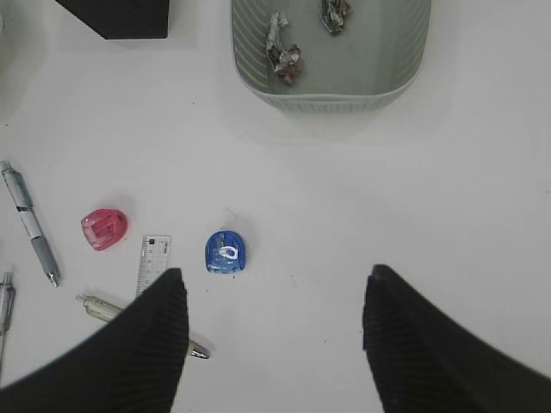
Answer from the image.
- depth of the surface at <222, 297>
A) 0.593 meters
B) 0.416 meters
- B
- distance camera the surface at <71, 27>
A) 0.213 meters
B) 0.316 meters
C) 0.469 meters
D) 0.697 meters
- C
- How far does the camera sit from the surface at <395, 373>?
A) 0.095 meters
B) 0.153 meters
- A
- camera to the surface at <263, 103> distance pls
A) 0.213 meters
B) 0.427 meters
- B
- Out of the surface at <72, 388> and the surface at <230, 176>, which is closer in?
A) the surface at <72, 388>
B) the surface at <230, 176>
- A
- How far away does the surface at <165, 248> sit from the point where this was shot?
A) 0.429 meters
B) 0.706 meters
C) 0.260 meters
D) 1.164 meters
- A
